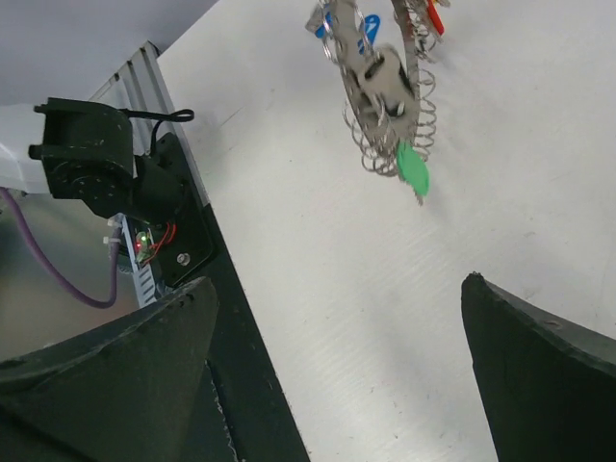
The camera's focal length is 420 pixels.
Input: Which of these two is further from the camera: pixel (339,389), pixel (68,50)?
Output: pixel (68,50)
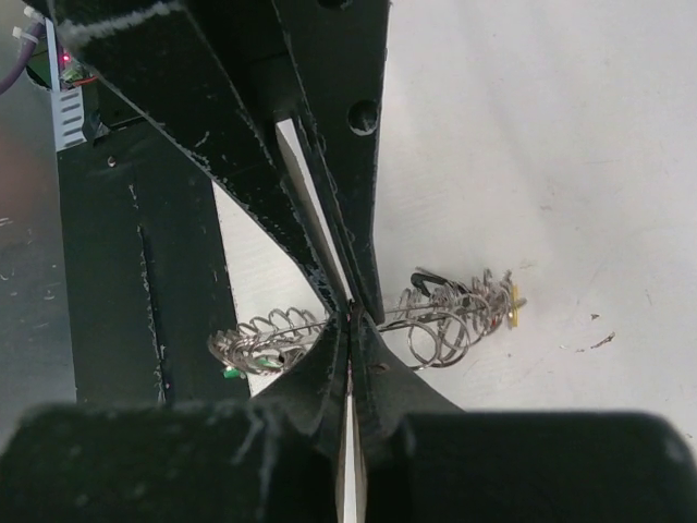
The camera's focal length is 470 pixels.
Input: Which of these two is further from the camera: pixel (579,157), pixel (304,267)?
Output: pixel (579,157)
